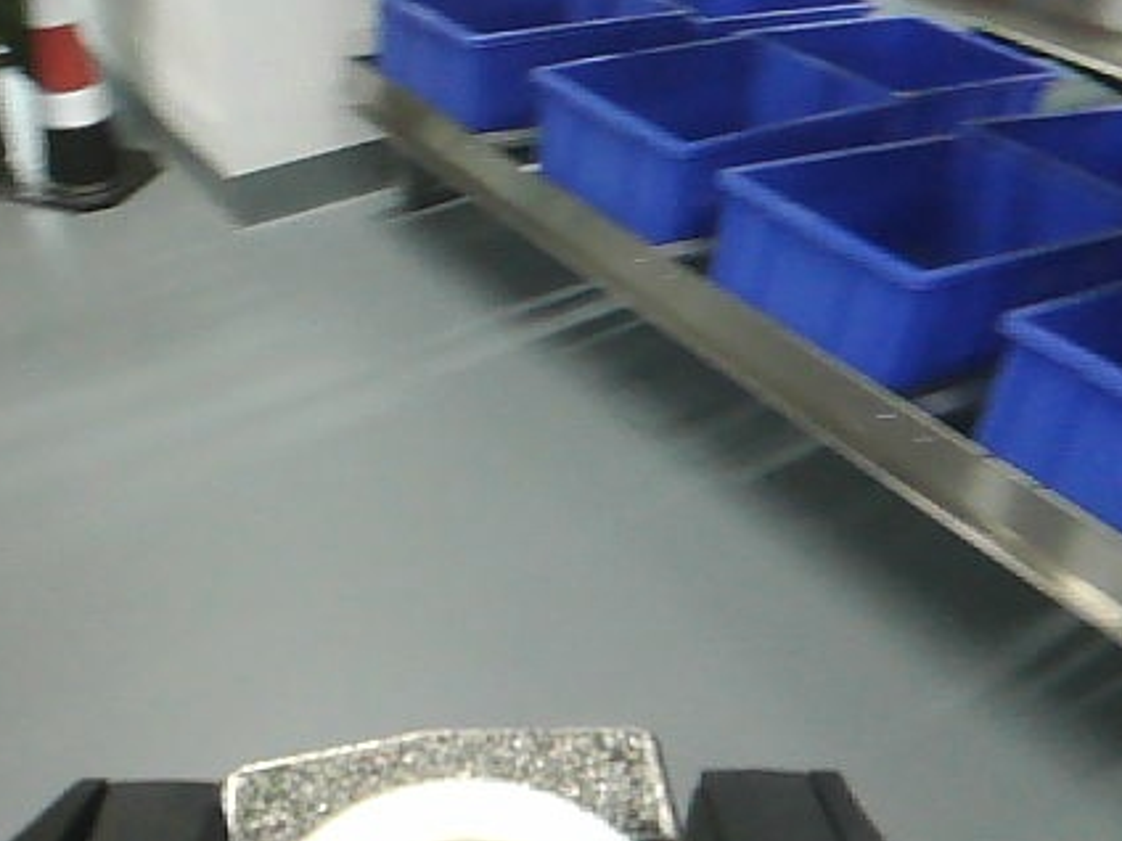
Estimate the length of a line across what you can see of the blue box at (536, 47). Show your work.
Physical span ~ 54.9 cm
Opposite edges: (381, 60), (692, 35)
Span in the image = sqrt((692 - 381)**2 + (60 - 35)**2) = 312 px
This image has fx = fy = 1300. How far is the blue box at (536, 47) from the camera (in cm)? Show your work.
Distance = focal length * physical span / span in the image = 1300 * 54.9 / 312 = 228.8 cm
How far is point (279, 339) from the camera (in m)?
2.346
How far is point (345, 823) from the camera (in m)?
0.221
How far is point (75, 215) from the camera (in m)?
2.737
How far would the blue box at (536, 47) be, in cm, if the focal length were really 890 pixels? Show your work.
Distance = focal length * physical span / span in the image = 890 * 54.9 / 312 = 156.6 cm
